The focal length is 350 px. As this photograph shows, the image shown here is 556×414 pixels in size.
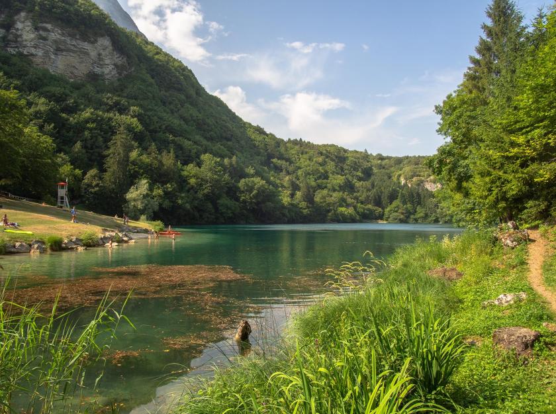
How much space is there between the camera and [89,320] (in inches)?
440

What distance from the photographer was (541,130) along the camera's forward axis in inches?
615

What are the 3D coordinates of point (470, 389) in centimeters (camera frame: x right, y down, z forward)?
(265, 251, 476)

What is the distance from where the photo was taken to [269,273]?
22234 mm

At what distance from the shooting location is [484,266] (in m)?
11.6

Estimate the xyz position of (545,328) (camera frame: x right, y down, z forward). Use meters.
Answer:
(5.22, 2.38, 6.76)

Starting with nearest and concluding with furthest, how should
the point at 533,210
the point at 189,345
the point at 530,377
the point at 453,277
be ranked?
the point at 530,377
the point at 189,345
the point at 453,277
the point at 533,210

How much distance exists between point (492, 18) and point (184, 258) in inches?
1332

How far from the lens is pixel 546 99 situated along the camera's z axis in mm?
15539

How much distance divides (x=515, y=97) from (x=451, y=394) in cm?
1916

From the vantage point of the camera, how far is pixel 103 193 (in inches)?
2817

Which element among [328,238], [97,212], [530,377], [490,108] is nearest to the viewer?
[530,377]

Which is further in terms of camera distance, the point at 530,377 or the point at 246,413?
the point at 530,377

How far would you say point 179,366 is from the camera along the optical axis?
8.26m

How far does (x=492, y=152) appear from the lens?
16938 mm

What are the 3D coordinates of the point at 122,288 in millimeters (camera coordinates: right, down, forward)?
(-7354, 3841, 16312)

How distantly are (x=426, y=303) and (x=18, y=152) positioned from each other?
168 feet

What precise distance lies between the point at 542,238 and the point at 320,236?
4824cm

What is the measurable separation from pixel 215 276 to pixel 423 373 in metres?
17.6

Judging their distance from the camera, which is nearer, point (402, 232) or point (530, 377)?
point (530, 377)

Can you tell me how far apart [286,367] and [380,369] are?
152cm

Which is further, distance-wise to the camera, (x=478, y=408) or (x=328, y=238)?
(x=328, y=238)

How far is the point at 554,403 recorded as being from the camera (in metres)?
4.26
